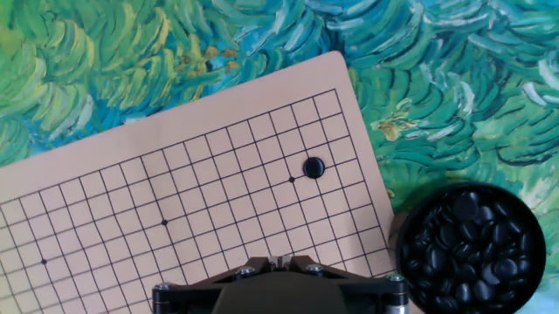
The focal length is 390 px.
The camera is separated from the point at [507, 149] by 0.379 meters.
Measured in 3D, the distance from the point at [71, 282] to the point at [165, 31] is 0.273 meters.
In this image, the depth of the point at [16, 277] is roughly 0.411 meters.
